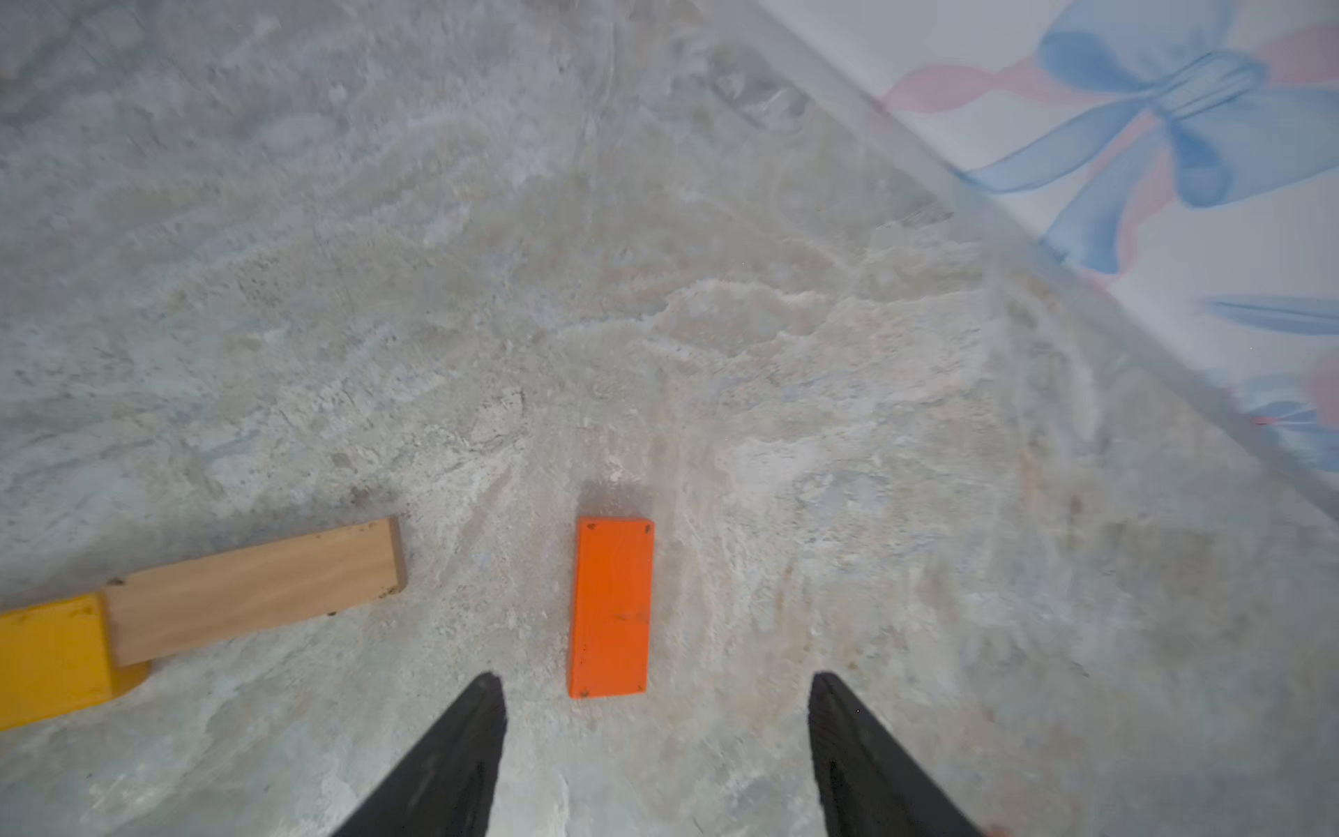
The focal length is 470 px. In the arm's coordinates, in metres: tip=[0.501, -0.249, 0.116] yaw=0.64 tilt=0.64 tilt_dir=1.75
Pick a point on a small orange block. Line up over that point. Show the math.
Small orange block: at (613, 605)
Going straight down, the gripper lands at: (591, 594)
Offset right in the picture ≈ 0.008 m
Offset up in the picture ≈ -0.004 m
Picture right, in the arm's axes = (cos(yaw), sin(yaw)) = (cos(0.64), sin(0.64)) = (0.802, 0.597)
Picture up, in the arm's axes = (-sin(yaw), cos(yaw)) = (-0.597, 0.802)
Move = offset right × picture right + offset up × picture up = 0.008 × (0.802, 0.597) + (-0.004) × (-0.597, 0.802) = (0.009, 0.002) m
Goal = tip + move = (0.501, -0.249) + (0.009, 0.002) = (0.510, -0.247) m
Length of the move = √(0.009² + 0.002²) = 0.009 m
Lined up to begin with (within 0.02 m)? 0.009 < 0.02, so yes
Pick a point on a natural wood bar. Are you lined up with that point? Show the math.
Natural wood bar: at (253, 591)
Going straight down, the gripper lands at: (591, 594)
Offset right in the picture ≈ -0.103 m
Offset up in the picture ≈ 0.008 m
Picture right, in the arm's axes = (cos(yaw), sin(yaw)) = (cos(0.64), sin(0.64)) = (0.802, 0.597)
Picture up, in the arm's axes = (-sin(yaw), cos(yaw)) = (-0.597, 0.802)
Move = offset right × picture right + offset up × picture up = -0.103 × (0.802, 0.597) + 0.008 × (-0.597, 0.802) = (-0.087, -0.055) m
Goal = tip + move = (0.501, -0.249) + (-0.087, -0.055) = (0.414, -0.304) m
Length of the move = √((-0.087)² + (-0.055)²) = 0.103 m
Lined up (within 0.02 m)? 0.103 ≥ 0.02, so no
